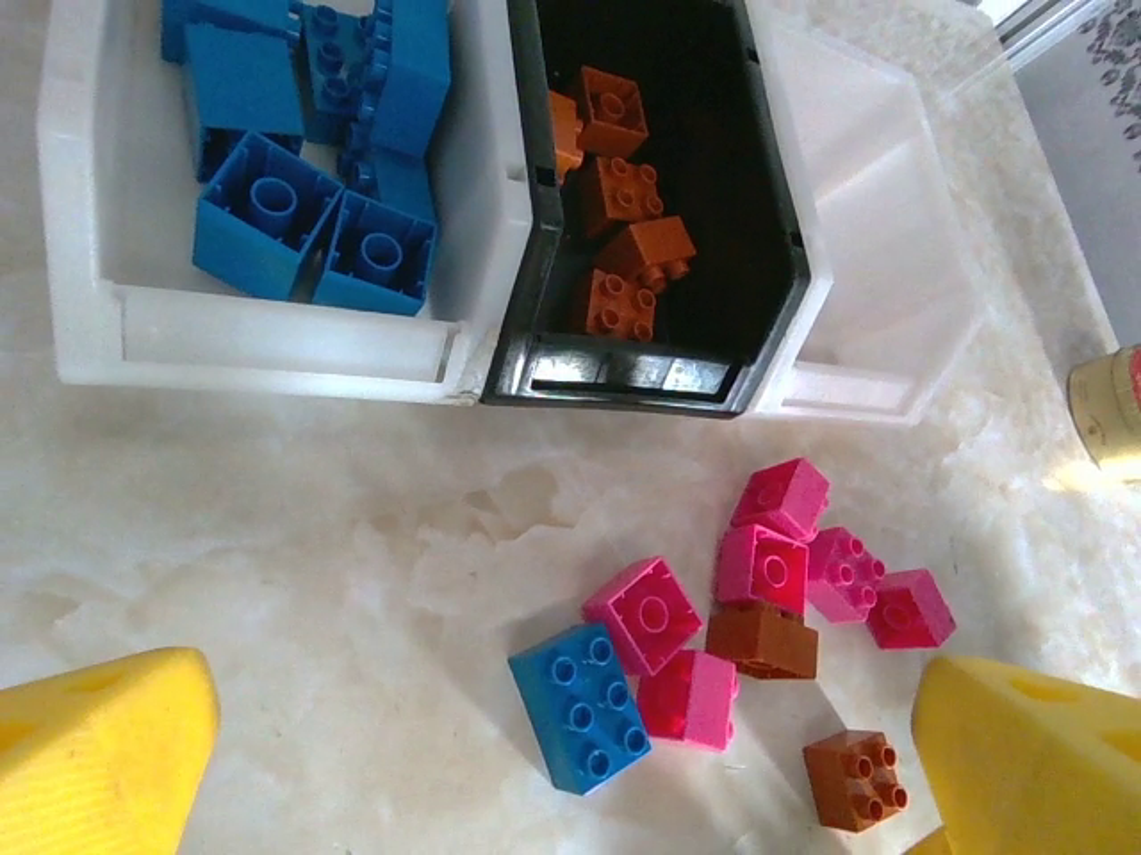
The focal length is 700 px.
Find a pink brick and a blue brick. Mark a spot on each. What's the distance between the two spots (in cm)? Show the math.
Pink brick: at (762, 565), depth ≈ 29.1 cm
Blue brick: at (262, 223), depth ≈ 21.0 cm
Offset across the image ≈ 21.0 cm
Depth offset = 29.1 − 21.0 = 8.1 cm
Distance = √(offset across the image² + depth offset²) = √(21.0² + 8.1²) = 22.5 cm
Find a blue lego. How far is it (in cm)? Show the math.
Location: (567, 677)
Edge pixels: (554, 636), (607, 780)
Size in pixels = √((607 − 554)² + (780 − 636)²) = 153 px
Physical size ≈ 4.9 cm
Distance from the camera = focal length × physical size / size in pixels = 700 × 4.9 / 153 = 22.4 cm
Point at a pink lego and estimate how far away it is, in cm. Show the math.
Location: (644, 606)
Edge pixels: (615, 577), (674, 652)
Size in pixels = √((674 − 615)² + (652 − 577)²) = 95 px
Physical size ≈ 3.5 cm
Distance from the camera = focal length × physical size / size in pixels = 700 × 3.5 / 95 = 25.8 cm
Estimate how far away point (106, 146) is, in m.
0.17
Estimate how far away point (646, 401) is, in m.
0.27
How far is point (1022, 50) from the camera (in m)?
0.70
